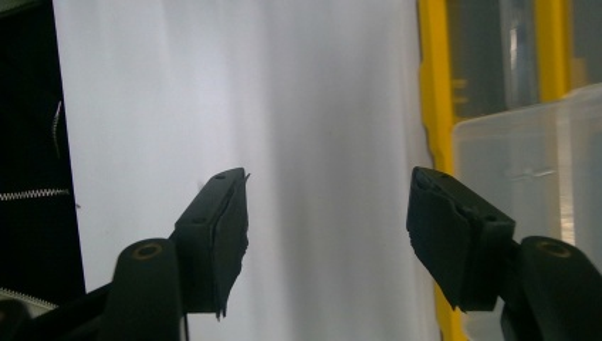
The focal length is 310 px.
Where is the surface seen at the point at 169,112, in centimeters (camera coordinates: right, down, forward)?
(-10.3, -4.5, 24.3)

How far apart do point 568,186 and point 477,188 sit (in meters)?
0.076

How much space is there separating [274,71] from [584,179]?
0.220 meters

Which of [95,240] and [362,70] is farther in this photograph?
[362,70]

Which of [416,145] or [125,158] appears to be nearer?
[125,158]

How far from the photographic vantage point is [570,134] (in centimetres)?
17.1

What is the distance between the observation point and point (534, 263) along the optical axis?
60 millimetres

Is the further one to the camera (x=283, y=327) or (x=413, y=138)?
(x=413, y=138)

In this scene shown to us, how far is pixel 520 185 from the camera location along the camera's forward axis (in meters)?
0.195

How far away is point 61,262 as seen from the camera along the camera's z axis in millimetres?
262

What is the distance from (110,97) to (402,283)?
0.971 ft

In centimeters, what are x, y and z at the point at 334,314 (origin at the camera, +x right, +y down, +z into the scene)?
(3.0, 13.0, 27.6)

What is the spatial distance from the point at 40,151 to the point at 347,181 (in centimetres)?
26.7

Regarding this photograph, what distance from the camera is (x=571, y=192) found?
0.176 metres

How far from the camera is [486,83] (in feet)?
0.750

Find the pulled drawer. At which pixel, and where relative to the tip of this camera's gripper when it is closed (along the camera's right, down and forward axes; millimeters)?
[530,171], offset (134, -6, 78)

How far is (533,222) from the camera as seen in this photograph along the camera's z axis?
0.193 m

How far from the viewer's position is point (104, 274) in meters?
0.235
